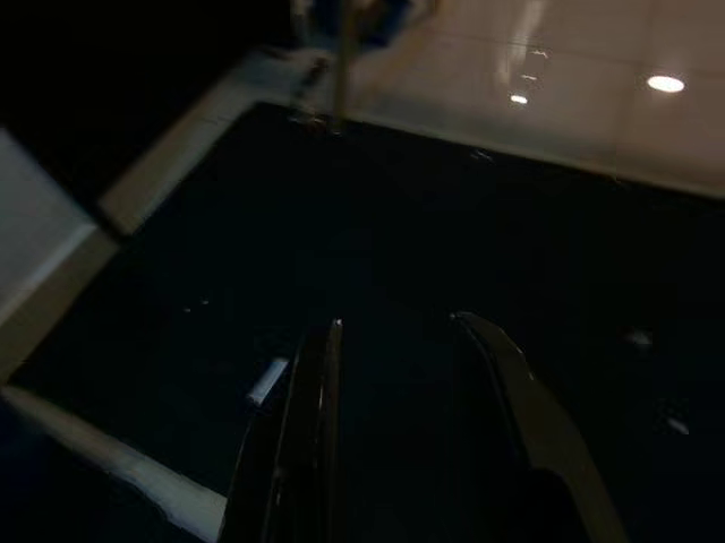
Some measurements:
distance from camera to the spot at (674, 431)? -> I'd say 68 centimetres.
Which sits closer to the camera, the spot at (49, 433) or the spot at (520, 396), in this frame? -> It looks like the spot at (520, 396) is nearer.
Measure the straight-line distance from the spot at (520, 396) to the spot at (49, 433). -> Around 101 centimetres, point to point.
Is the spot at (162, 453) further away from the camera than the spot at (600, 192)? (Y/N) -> N
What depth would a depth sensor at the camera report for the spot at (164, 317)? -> 92 centimetres or so.
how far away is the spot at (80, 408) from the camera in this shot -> Its depth is about 85 centimetres.
